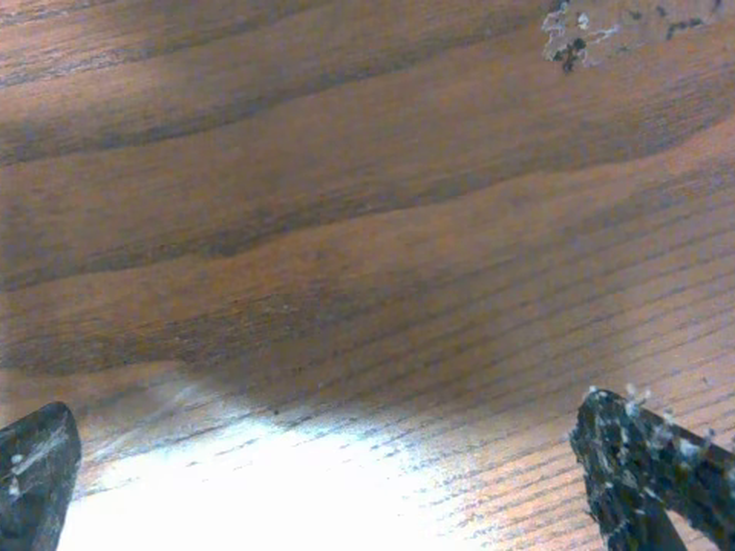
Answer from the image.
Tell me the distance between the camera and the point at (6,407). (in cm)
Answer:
9.7 centimetres
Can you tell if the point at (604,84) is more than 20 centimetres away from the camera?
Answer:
no
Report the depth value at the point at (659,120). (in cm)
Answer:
12.2 centimetres
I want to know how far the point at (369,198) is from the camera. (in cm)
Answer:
10.9 centimetres
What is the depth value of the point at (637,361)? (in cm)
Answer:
12.6 centimetres
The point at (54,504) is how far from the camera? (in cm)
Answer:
8.1 centimetres
